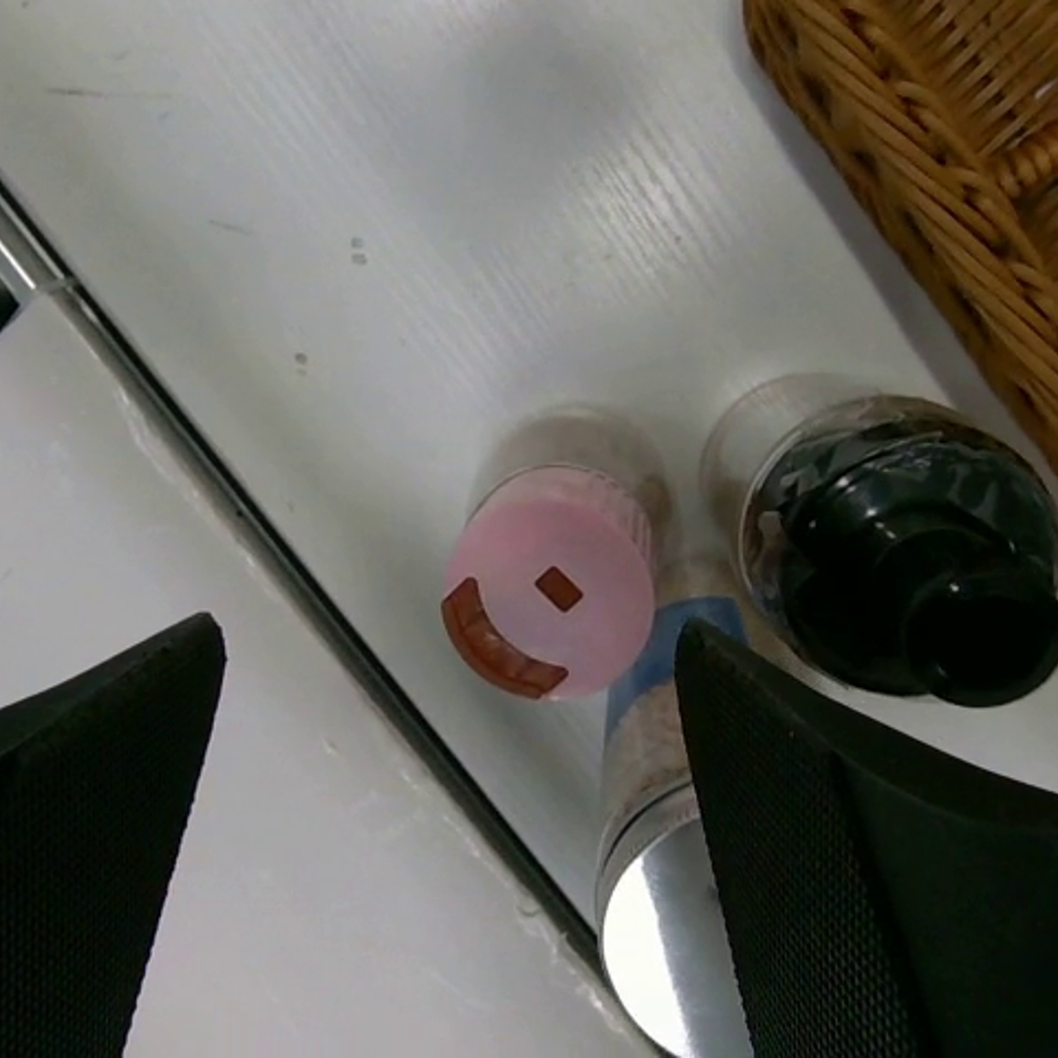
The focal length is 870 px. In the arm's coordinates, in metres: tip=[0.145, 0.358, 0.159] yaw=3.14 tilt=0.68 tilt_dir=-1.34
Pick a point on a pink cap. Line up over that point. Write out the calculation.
Pink cap: pixel (552, 596)
Spot straight below the gripper: (487, 575)
Gap right in the image ≈ 0.014 m
Gap up in the image ≈ -0.004 m
Image right, in the arm's axes = (cos(yaw), sin(yaw)) = (cos(3.14), sin(3.14)) = (-1.000, 0.002)
Image up, in the arm's axes = (-sin(yaw), cos(yaw)) = (-0.002, -1.000)
Move = gap right × image right + gap up × image up = 0.014 × (-1.000, 0.002) + (-0.004) × (-0.002, -1.000) = (-0.014, 0.004) m
New position = tip + move = (0.145, 0.358) + (-0.014, 0.004) = (0.131, 0.362) m
Length of the move = √((-0.014)² + 0.004²) = 0.015 m
Lined up to begin with (within 0.02 m)? 0.015 < 0.02, so yes
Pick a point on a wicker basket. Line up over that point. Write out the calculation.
Wicker basket: pixel (992, 126)
Spot straight below the gripper: (487, 575)
Gap right in the image ≈ 0.124 m
Gap up in the image ≈ 0.108 m
Image right, in the arm's axes = (cos(yaw), sin(yaw)) = (cos(3.14), sin(3.14)) = (-1.000, 0.002)
Image up, in the arm's axes = (-sin(yaw), cos(yaw)) = (-0.002, -1.000)
Move = gap right × image right + gap up × image up = 0.124 × (-1.000, 0.002) + 0.108 × (-0.002, -1.000) = (-0.124, -0.108) m
New position = tip + move = (0.145, 0.358) + (-0.124, -0.108) = (0.021, 0.250) m
Length of the move = √((-0.124)² + (-0.108)²) = 0.164 m
Lined up to begin with (within 0.02 m)? 0.164 ≥ 0.02, so no
